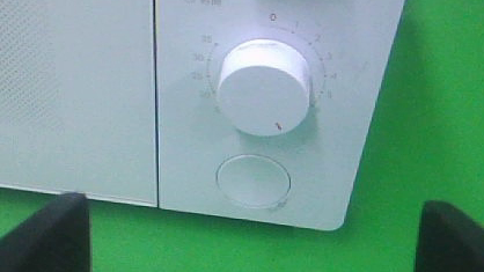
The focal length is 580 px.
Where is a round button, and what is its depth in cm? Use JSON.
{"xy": [255, 182], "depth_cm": 27.2}
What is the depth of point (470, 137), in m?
0.386
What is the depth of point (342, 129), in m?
0.249
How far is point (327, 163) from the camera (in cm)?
26.3
